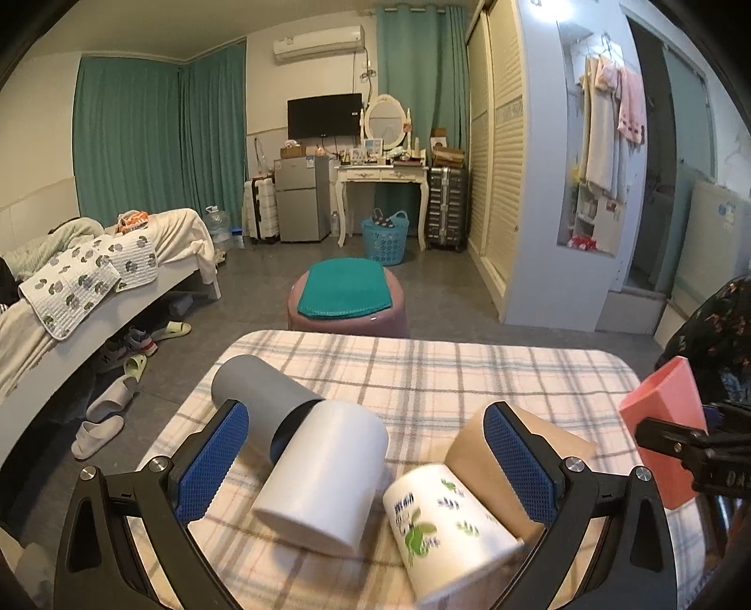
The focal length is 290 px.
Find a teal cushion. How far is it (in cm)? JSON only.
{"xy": [340, 289], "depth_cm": 61.5}
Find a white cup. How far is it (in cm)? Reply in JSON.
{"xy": [449, 541], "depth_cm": 11.3}
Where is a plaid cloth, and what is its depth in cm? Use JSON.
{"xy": [423, 388], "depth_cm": 29.9}
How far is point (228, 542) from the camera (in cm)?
15.2
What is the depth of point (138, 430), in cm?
75.7
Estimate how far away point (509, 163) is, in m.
1.206
